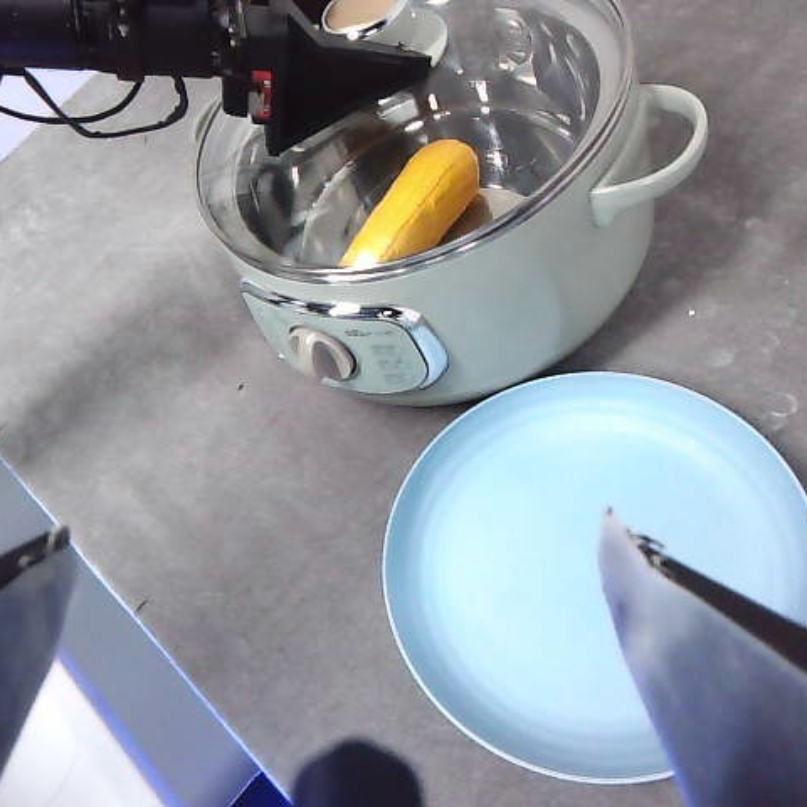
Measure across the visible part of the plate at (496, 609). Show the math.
Real span: about 20.1 cm
Edge pixels: (443, 712), (744, 421)
Span in pixels = sqrt((744 - 443)^2 + (712 - 421)^2) = 419 px
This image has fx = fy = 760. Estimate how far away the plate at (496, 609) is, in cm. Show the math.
Depth = focal length * real span / span in pixels = 760 * 20.1 / 419 = 36.5 cm
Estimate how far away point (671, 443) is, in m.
0.391
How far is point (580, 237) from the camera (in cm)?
36.3
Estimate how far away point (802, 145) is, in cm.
46.7
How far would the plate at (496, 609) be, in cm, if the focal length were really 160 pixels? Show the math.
Depth = focal length * real span / span in pixels = 160 * 20.1 / 419 = 7.7 cm
